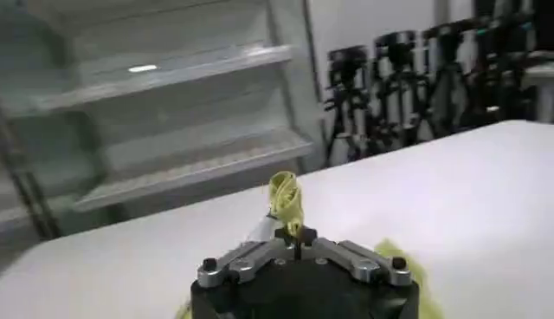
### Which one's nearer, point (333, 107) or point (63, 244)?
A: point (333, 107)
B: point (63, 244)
B

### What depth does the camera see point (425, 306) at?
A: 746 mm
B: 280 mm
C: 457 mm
B

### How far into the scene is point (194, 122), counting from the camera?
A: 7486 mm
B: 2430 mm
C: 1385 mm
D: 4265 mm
C

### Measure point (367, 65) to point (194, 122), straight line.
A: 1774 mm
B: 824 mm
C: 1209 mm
B

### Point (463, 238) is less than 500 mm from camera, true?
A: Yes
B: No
A

